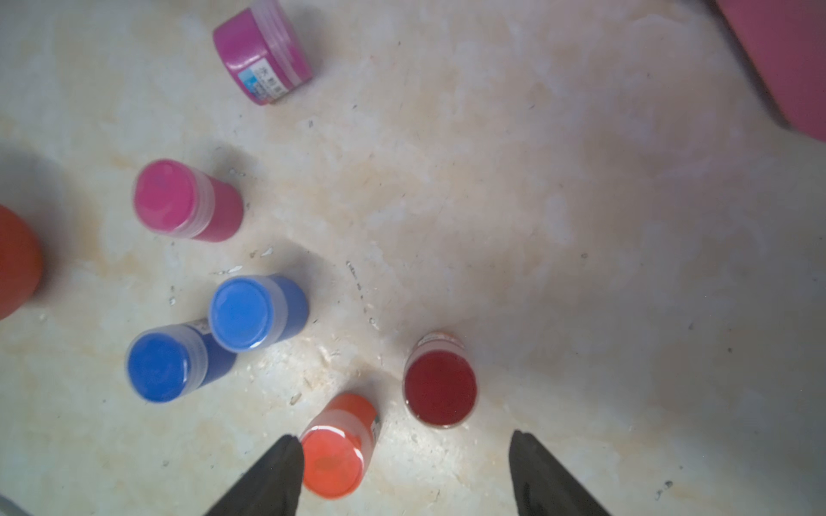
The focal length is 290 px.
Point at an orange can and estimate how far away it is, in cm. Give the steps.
Location: (340, 436)
Edges: (303, 433), (371, 456)
Span in pixels = sqrt((371 - 303)**2 + (456 - 433)**2) = 72 px
True span ~ 3.1 cm
Distance = focal length * true span / span in pixels = 290 * 3.1 / 72 = 12.5 cm
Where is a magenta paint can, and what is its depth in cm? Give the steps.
Location: (256, 41)
Edges: (228, 72), (294, 33)
Span in pixels = sqrt((294 - 228)**2 + (72 - 33)**2) = 77 px
True span ~ 3.5 cm
Distance = focal length * true span / span in pixels = 290 * 3.5 / 77 = 13.2 cm
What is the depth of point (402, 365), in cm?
15.6
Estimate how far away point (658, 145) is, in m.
0.142
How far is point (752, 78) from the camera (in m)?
0.138
